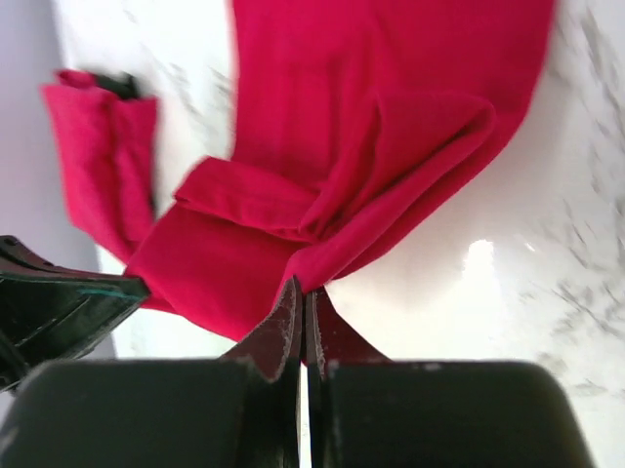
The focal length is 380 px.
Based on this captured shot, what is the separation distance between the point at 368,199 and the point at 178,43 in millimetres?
282

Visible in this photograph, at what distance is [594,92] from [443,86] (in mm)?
65

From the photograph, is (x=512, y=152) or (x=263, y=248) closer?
(x=512, y=152)

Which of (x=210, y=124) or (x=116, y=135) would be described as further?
(x=116, y=135)

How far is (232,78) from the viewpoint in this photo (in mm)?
316

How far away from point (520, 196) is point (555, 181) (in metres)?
0.016

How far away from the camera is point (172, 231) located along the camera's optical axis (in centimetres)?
25.4

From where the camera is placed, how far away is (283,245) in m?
0.232

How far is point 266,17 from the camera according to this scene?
26.9cm

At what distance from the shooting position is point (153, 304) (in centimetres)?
24.7

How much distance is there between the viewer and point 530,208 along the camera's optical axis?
18.7 centimetres

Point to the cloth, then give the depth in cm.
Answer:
(371, 146), 19.5 cm

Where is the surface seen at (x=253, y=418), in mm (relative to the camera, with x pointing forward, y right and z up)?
(39, -6, -19)

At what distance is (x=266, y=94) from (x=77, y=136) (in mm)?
292

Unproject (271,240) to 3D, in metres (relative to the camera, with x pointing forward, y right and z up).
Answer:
(0.236, -0.024, -0.003)

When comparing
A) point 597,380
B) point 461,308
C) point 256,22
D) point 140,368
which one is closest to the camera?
point 140,368

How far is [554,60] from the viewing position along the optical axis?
0.167 metres

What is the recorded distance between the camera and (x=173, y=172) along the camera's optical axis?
41.7 centimetres
